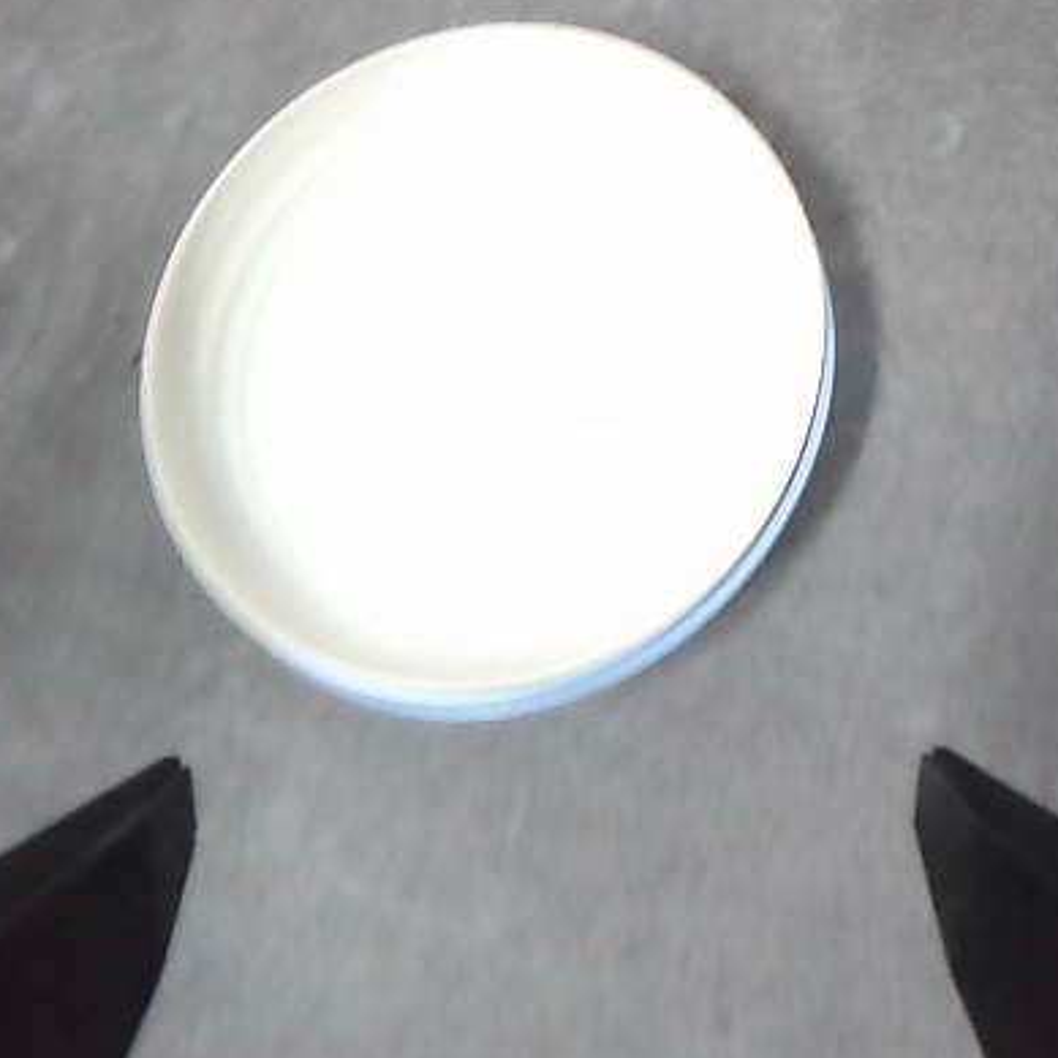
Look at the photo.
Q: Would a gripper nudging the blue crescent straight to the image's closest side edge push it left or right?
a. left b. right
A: b
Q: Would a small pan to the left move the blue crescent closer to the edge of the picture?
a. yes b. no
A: a
